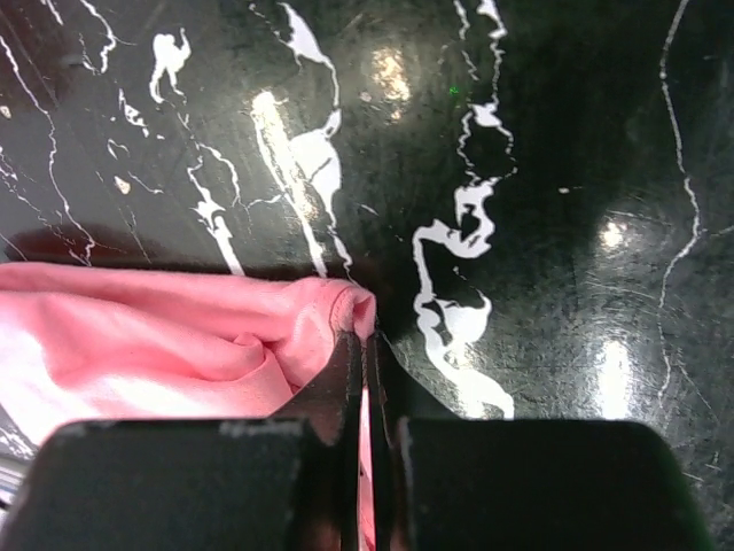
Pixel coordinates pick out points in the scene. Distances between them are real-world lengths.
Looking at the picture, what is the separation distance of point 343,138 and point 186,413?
12.7 cm

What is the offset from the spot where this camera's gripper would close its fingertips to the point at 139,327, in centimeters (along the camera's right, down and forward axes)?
(-9.0, -0.1, 2.6)

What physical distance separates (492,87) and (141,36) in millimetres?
93

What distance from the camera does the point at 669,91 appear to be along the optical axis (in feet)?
0.270

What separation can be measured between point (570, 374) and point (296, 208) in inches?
3.66

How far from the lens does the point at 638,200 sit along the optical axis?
0.095 meters

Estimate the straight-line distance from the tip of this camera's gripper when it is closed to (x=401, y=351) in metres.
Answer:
0.013

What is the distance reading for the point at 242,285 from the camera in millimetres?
157

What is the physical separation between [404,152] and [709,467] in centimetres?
12.7

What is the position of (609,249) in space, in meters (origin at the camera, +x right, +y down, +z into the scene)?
(0.055, -0.007, 0.104)

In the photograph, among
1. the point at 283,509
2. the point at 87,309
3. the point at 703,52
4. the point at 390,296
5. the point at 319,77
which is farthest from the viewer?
the point at 87,309

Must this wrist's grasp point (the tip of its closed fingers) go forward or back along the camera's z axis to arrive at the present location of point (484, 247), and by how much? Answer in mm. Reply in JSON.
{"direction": "back", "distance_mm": 33}

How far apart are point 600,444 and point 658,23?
80 millimetres

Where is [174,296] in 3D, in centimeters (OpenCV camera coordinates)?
(-7.5, 0.6, 17.0)

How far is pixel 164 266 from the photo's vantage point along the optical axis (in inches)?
6.81

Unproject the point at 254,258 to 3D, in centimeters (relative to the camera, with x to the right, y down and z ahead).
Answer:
(-3.9, -0.7, 15.1)

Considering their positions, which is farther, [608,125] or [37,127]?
[37,127]

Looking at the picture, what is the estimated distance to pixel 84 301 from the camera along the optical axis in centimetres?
18.3

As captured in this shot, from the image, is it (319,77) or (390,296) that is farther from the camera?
(390,296)

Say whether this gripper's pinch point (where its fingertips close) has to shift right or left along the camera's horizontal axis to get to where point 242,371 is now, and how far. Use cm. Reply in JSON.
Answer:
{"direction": "left", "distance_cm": 4.5}

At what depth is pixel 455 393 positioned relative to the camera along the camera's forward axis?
152mm

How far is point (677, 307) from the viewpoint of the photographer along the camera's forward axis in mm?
106

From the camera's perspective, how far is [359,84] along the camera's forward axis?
0.104 meters

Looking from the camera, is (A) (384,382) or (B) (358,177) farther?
(B) (358,177)

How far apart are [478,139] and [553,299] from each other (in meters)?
0.046

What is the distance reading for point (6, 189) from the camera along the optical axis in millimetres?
183

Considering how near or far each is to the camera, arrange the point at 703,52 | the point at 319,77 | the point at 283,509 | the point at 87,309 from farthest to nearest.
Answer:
the point at 87,309
the point at 319,77
the point at 703,52
the point at 283,509
